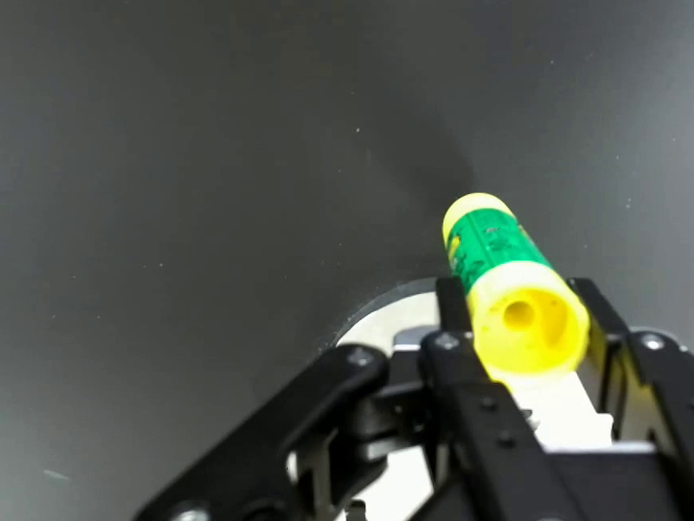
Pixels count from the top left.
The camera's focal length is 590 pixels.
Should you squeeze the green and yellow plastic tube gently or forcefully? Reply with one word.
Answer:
Gently
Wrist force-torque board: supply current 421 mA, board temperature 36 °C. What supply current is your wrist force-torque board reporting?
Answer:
The board is reporting a supply current of 421 mA.
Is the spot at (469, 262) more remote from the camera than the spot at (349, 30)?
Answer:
nope
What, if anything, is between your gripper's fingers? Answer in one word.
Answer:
Glue
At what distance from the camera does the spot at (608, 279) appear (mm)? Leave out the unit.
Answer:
273
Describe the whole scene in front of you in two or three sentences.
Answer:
A black gripper is at the bottom of the view, with a green and yellow tube between its fingers. Part of a white, rounded object shows beneath the gripper. The rest of the view is a plain dark grey surface with a few small light specks.
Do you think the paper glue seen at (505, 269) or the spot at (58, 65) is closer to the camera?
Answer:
paper glue seen at (505, 269)
